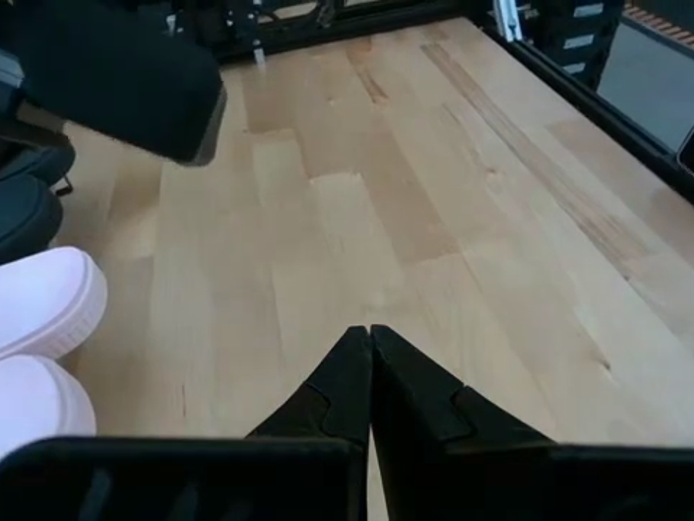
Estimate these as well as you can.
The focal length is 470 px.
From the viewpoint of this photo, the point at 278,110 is 53 cm away.
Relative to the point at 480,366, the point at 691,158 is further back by 8 cm.
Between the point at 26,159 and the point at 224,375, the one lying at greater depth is the point at 26,159.
